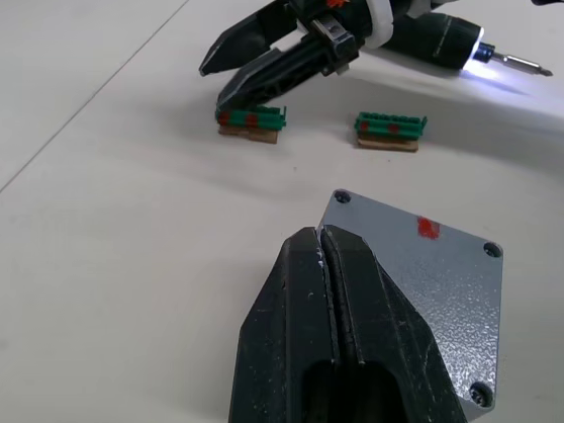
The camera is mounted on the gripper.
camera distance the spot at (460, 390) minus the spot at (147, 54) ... -0.20 m
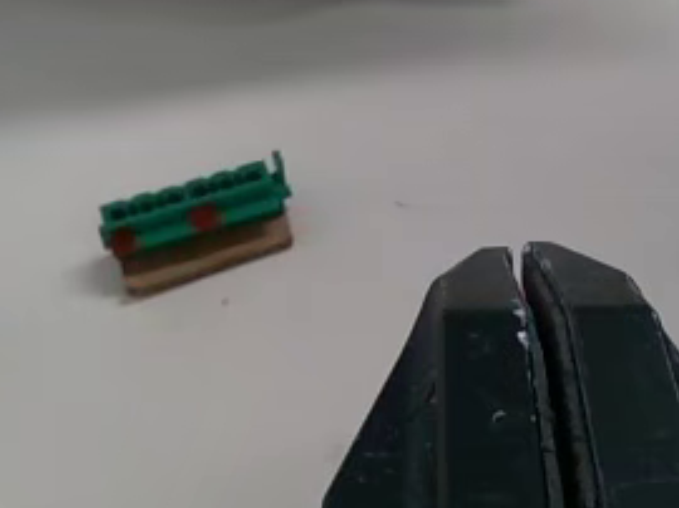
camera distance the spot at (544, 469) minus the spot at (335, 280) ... -0.18 m
